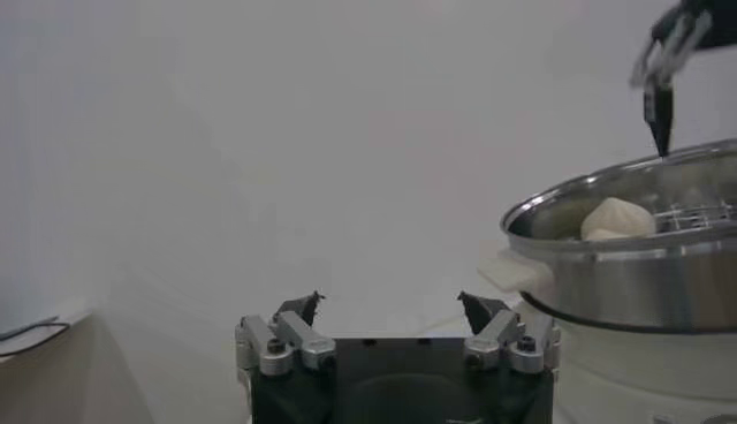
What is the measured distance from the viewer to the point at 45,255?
25.24 inches

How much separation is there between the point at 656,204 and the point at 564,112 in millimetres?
315

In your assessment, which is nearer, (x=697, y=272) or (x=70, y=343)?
(x=697, y=272)

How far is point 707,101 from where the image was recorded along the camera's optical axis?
721 mm

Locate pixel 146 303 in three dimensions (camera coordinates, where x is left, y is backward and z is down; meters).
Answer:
(0.401, -0.674, 0.161)

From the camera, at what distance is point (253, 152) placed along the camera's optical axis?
2.144 ft

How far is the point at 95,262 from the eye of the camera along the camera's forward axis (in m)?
0.65

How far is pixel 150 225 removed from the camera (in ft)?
2.14

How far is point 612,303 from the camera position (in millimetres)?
277

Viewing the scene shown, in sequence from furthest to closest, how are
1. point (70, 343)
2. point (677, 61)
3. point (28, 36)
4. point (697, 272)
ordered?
point (70, 343)
point (28, 36)
point (677, 61)
point (697, 272)

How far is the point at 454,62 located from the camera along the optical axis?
66.6 centimetres

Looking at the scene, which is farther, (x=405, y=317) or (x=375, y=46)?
(x=405, y=317)

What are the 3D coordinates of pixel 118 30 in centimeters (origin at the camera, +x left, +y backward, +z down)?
(40.3, -59.9, -29.2)

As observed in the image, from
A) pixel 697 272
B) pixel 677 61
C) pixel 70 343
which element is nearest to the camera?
pixel 697 272

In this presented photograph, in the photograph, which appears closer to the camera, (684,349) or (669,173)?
(684,349)

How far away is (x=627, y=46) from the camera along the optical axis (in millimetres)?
692

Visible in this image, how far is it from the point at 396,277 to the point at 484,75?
0.40m

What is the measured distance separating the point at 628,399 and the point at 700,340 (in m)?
0.08

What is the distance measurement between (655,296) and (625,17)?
65.2cm

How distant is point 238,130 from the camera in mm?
645

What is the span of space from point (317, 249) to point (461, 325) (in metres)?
0.30

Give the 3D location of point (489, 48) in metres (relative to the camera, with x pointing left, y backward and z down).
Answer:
(-0.213, -0.669, -0.292)

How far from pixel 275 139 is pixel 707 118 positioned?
821 millimetres
